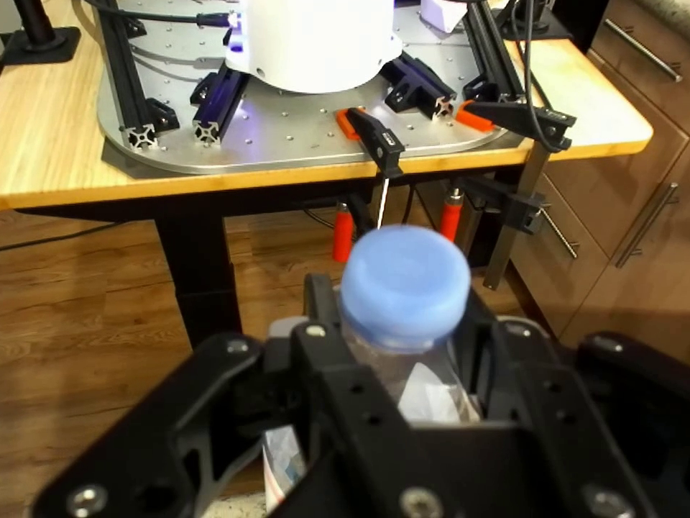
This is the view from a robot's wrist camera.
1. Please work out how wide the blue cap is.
About 34 millimeters
